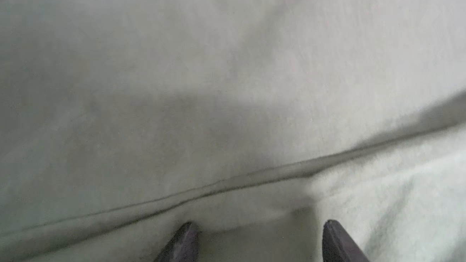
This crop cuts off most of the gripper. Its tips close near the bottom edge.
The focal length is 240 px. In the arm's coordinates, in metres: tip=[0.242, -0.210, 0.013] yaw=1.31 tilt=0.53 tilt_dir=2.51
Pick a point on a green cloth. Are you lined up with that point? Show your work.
Green cloth: pixel (252, 49)
Going straight down, the gripper lands at: (254, 236)
Offset right in the image ≈ -0.001 m
Offset up in the image ≈ 0.074 m
Image right, in the arm's axes = (cos(yaw), sin(yaw)) = (cos(1.31), sin(1.31)) = (0.258, 0.966)
Image up, in the arm's axes = (-sin(yaw), cos(yaw)) = (-0.966, 0.258)
Move = offset right * image right + offset up * image up = -0.001 * (0.258, 0.966) + 0.074 * (-0.966, 0.258) = (-0.072, 0.018) m
Target = tip + move = (0.242, -0.210) + (-0.072, 0.018) = (0.170, -0.192) m
Length of the move = sqrt((-0.072)^2 + 0.018^2) = 0.074 m
Lined up (within 0.02 m)? 0.074 >= 0.02, so no
